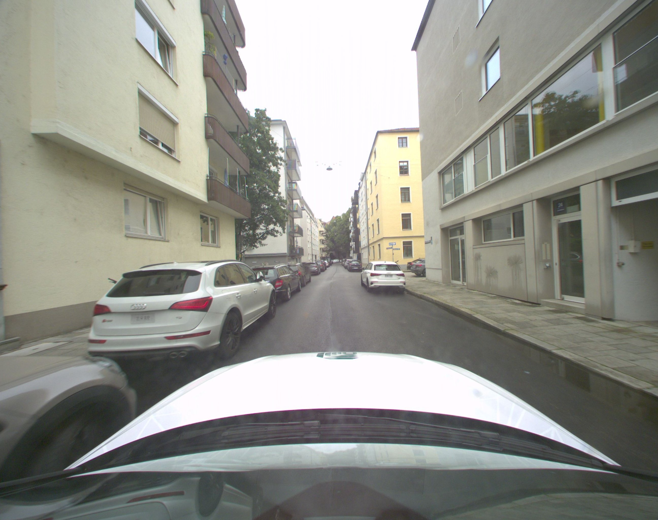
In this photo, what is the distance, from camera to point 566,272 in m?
6.70

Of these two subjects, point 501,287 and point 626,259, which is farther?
point 501,287

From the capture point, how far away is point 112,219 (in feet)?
22.0

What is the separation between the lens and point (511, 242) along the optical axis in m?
7.69

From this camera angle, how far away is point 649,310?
5141mm

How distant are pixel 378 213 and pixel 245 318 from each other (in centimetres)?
2949

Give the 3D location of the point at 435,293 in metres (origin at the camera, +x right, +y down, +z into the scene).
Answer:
(4.09, 1.37, 9.86)

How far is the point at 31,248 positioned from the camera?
192 inches

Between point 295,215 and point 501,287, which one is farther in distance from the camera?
point 295,215

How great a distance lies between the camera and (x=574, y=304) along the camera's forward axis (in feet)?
19.0

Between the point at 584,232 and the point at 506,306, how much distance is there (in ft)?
7.89

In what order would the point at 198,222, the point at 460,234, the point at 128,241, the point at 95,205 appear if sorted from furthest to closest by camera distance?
the point at 460,234
the point at 198,222
the point at 128,241
the point at 95,205

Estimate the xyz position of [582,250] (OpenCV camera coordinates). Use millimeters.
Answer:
(5474, -182, 5409)

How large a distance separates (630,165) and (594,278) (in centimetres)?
222

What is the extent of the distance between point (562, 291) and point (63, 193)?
12.4m

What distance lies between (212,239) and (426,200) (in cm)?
1246

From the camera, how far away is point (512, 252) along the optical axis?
7674 millimetres

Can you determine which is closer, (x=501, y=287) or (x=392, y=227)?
(x=501, y=287)

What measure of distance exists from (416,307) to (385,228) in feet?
74.4

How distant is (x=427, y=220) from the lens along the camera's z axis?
15.1 m

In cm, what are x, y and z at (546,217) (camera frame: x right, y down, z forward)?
(580, -110, 672)

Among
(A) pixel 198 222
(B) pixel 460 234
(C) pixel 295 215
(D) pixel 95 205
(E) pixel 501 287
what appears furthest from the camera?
(C) pixel 295 215

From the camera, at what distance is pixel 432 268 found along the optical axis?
1456 cm
